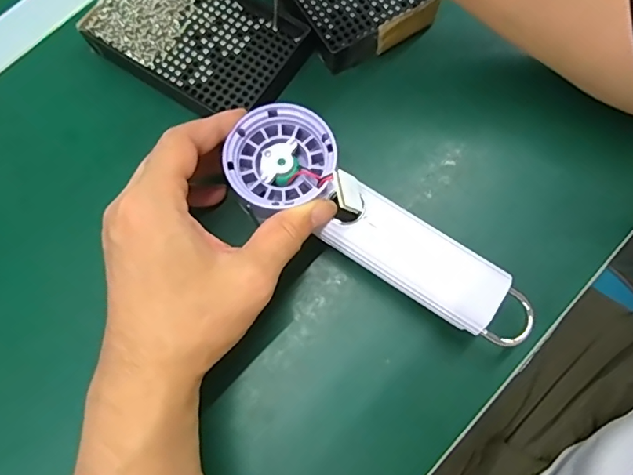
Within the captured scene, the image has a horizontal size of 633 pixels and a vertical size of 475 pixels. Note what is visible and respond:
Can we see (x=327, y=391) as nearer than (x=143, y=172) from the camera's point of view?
No

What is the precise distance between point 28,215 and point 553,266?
13.66 inches

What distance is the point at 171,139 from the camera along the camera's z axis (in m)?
0.243

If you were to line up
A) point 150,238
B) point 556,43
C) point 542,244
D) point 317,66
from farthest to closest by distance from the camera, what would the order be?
point 317,66 > point 542,244 > point 556,43 > point 150,238

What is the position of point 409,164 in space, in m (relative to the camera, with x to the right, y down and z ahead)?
(0.063, -0.049, 0.327)

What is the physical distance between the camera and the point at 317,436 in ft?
0.947

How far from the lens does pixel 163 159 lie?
0.235 m

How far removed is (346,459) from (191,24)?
305 mm

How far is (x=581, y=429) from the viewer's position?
401 mm

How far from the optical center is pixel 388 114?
0.336m

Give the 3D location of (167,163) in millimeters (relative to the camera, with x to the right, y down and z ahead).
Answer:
(-72, -36, 235)

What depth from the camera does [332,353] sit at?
29.8cm

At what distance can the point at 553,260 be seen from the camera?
12.10 inches

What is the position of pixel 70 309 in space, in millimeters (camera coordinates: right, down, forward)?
(-165, 48, 326)

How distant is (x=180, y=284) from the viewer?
214mm

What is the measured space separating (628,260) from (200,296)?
1083 millimetres

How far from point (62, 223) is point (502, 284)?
0.939 feet

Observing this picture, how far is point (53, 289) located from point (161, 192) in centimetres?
15.6

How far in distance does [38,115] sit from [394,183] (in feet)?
0.814

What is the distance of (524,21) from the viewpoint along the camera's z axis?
270mm

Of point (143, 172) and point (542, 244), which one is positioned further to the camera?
point (542, 244)

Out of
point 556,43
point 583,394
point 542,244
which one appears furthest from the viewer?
point 583,394
